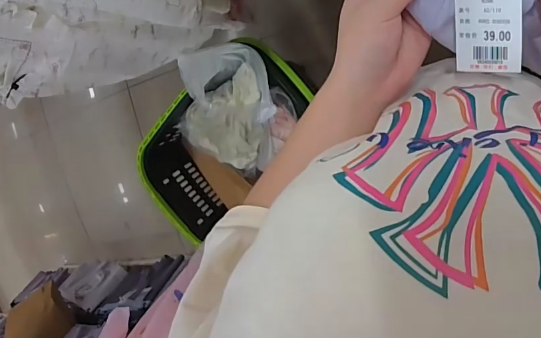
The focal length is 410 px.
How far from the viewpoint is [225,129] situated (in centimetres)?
90.3

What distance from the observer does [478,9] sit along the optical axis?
8.84 inches

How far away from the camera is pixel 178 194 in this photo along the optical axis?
1.165 m

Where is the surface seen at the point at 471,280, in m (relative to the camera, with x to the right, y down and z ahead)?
(0.081, 0.048, 0.152)

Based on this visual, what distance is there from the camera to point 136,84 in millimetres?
1884

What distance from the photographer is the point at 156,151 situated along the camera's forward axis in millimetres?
1104

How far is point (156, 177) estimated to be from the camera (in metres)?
1.125

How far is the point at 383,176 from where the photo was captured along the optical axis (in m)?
0.197

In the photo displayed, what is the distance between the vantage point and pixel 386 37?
24.0 centimetres

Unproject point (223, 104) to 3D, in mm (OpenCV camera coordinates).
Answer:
(-109, -140, 904)

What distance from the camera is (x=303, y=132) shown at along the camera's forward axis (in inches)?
11.91

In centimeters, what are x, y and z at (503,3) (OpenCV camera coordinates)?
(14.3, -10.8, 21.5)
